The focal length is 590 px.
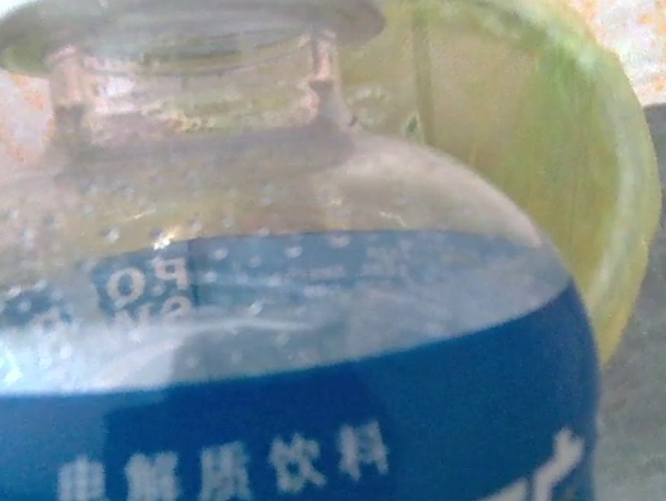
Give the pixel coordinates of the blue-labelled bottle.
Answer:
(229, 426)

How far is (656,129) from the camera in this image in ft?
1.86

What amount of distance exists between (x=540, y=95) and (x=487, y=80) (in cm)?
4.1

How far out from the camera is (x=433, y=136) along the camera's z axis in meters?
0.37

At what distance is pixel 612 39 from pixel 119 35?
1.783 ft

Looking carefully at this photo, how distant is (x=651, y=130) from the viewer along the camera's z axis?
56.6 centimetres

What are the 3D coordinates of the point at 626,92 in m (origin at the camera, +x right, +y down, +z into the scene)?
(0.111, -0.060, 0.238)

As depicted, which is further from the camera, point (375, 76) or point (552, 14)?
point (375, 76)

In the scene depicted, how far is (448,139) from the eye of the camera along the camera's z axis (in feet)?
1.20

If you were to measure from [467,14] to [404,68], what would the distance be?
2.24 inches

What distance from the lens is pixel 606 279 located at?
20.2cm

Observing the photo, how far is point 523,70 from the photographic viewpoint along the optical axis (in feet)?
0.93

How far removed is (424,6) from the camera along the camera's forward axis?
307 millimetres

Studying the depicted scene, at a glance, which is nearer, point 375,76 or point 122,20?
point 122,20

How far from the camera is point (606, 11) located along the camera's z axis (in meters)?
0.50

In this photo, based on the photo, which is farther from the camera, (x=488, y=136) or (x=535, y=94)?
(x=488, y=136)

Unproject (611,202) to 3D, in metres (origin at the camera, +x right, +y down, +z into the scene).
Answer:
(0.096, -0.016, 0.213)

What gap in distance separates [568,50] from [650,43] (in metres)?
0.33
